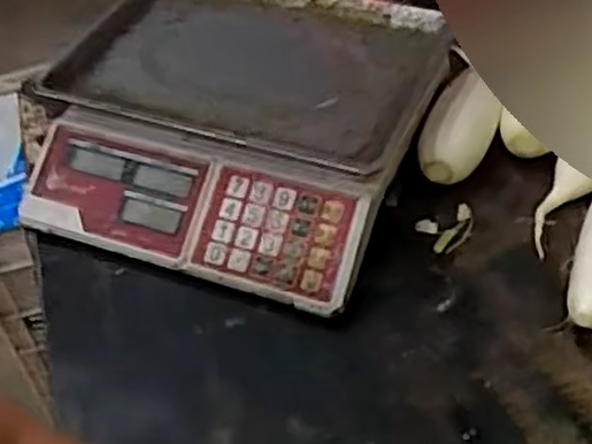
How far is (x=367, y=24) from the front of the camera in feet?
2.592

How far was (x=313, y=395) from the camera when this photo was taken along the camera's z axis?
0.615 m

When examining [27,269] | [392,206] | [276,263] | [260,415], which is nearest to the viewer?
[260,415]

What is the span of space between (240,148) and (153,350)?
180 mm

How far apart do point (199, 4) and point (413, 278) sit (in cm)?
36.8

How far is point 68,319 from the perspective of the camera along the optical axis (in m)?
0.703

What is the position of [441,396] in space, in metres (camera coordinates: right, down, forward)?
(0.107, 0.128, 0.604)

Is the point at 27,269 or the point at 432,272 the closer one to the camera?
the point at 432,272

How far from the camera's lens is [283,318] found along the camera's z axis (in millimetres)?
660

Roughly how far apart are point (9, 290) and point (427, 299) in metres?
0.709

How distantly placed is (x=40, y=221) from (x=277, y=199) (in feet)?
0.719

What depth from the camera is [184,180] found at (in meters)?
0.701

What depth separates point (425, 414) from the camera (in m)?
0.595

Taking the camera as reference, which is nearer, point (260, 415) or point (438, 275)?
point (260, 415)

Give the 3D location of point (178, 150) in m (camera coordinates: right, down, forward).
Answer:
(-0.100, -0.061, 0.705)

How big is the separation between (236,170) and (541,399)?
0.979 feet

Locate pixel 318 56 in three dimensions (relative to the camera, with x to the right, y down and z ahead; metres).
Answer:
(0.021, -0.152, 0.760)

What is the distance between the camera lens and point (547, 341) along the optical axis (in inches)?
24.55

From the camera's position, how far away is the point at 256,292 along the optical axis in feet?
2.201

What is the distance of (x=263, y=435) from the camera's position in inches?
23.42

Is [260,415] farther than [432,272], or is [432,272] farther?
[432,272]

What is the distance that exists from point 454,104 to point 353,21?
0.456 feet

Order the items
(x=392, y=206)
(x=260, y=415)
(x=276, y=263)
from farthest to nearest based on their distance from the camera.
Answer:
(x=392, y=206) → (x=276, y=263) → (x=260, y=415)
